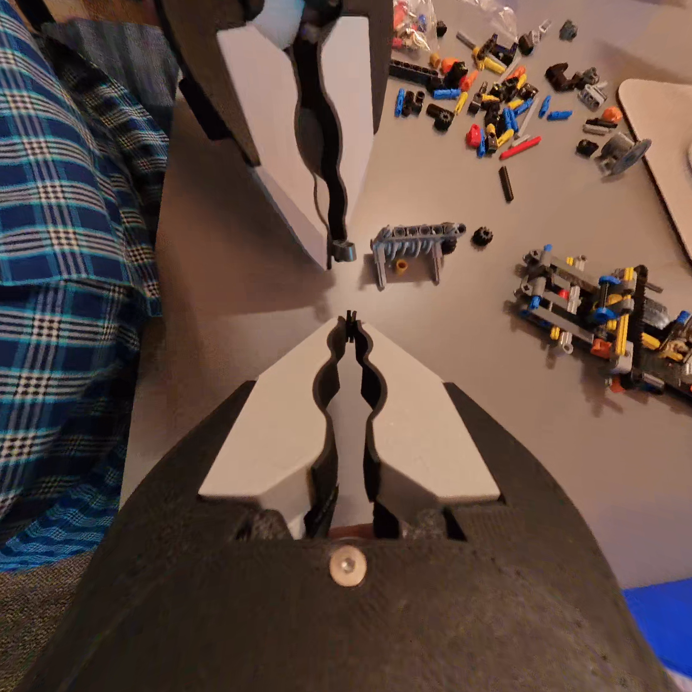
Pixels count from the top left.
- How far into the scene is the small grey sub-assembly at (414, 247), counting from the camera?
- 20.1 centimetres
- How far off is the black gear at (481, 236) from whoever took this picture?
- 21.9 centimetres
- Compute the norm of the vector from the small grey sub-assembly at (414, 247) to the white board at (662, 149).
- 29.1 centimetres
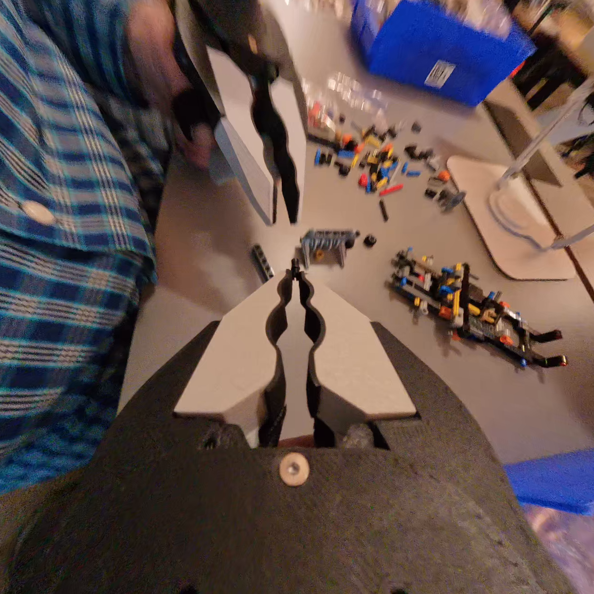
- How far into the scene is the blue bin at (443, 54), counting from the camera?
- 43.5 centimetres
- How far off is the black holed beam at (263, 260) from whoever took this picture?
- 22.9 centimetres
- Compute the norm of the vector from the blue bin at (443, 54) to the black holed beam at (263, 260).
- 52.5 centimetres
